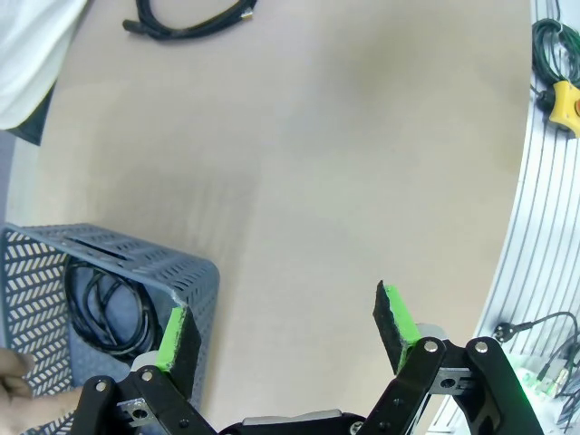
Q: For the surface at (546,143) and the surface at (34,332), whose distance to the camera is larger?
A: It would be the surface at (546,143).
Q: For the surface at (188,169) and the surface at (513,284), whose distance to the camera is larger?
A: It would be the surface at (513,284).
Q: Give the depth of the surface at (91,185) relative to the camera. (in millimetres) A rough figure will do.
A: 346 mm from the camera.
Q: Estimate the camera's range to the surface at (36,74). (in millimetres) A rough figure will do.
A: Somewhere near 306 mm.
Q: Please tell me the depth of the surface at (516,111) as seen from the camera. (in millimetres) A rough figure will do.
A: Approximately 304 mm.
